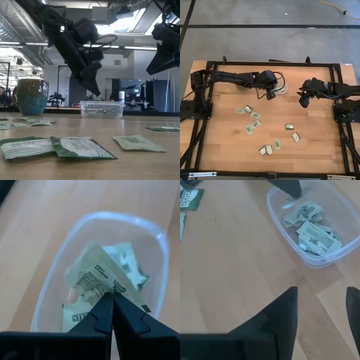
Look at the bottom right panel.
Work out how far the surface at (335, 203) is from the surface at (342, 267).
About 10.3 centimetres.
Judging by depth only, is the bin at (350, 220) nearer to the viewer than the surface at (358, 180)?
Yes.
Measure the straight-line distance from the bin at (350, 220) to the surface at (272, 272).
About 13.7 centimetres.
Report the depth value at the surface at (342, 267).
About 25.1 centimetres.
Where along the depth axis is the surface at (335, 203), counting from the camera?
About 27.9 centimetres.
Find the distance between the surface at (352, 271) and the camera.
About 24.5 centimetres.
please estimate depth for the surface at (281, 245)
About 28.9 centimetres.
